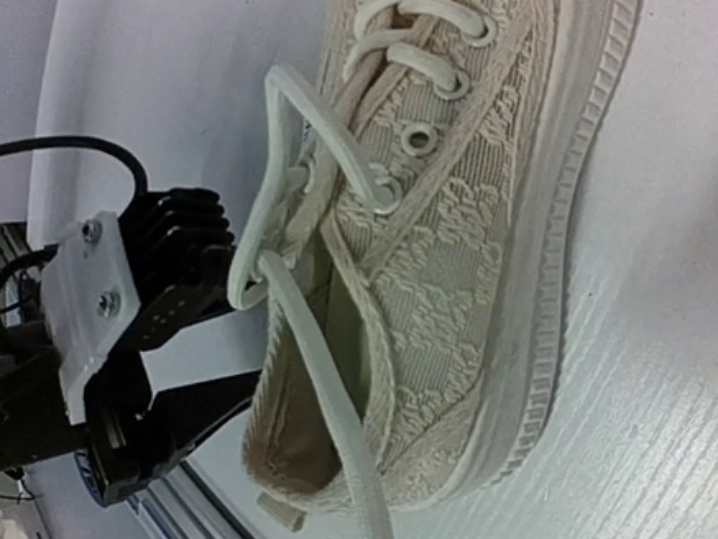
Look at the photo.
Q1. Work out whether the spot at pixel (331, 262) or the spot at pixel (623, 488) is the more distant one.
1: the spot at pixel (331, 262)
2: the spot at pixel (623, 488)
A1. 2

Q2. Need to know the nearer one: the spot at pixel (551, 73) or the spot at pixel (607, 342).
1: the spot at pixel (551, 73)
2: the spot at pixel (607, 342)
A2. 1

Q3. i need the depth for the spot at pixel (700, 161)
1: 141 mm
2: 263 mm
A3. 1

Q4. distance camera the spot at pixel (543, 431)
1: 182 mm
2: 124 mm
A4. 1

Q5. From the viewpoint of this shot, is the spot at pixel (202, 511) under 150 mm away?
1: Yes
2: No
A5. 2

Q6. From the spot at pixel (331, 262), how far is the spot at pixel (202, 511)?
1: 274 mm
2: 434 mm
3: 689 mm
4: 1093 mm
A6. 1

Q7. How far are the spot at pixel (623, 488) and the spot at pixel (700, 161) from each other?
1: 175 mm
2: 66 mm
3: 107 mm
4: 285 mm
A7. 3

